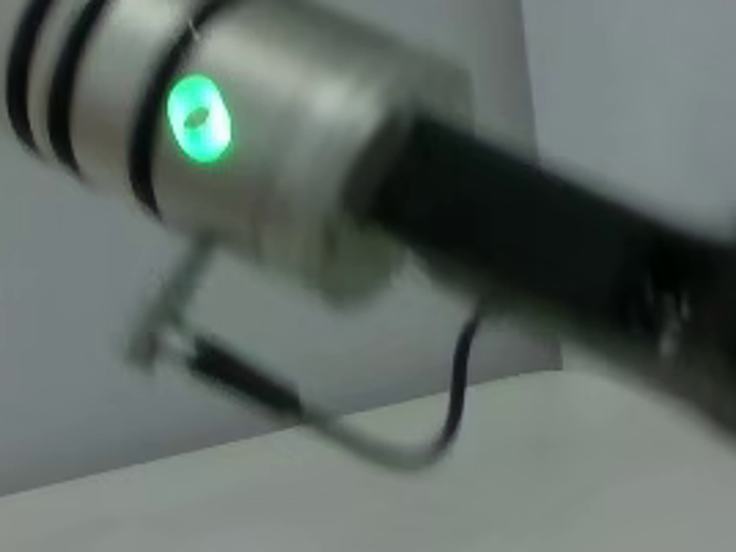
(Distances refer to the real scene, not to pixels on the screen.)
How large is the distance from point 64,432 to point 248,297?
12.3 centimetres

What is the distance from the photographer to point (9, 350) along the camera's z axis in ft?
2.72

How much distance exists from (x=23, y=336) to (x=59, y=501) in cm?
8.6

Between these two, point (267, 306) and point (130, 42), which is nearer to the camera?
point (130, 42)

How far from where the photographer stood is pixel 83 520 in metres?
0.78

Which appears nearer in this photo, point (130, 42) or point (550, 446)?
point (130, 42)

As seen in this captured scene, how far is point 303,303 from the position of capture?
906 millimetres

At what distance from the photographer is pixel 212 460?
856 mm

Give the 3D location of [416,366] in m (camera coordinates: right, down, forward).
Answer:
(0.028, 0.052, 0.950)

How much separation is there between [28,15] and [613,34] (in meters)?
0.51

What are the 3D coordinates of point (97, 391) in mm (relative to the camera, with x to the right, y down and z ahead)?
(-140, 60, 856)

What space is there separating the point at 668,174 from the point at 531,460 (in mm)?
156

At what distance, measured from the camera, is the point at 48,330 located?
83.7 cm

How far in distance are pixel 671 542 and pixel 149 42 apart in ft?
1.26

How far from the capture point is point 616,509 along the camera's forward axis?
2.363 feet

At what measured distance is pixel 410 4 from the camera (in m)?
0.91

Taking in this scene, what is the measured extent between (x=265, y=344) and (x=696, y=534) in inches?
11.70

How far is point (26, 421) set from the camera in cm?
83.8

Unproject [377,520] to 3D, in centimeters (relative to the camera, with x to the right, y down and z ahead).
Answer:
(0.4, 10.8, 73.3)

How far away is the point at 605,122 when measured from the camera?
86.7 cm
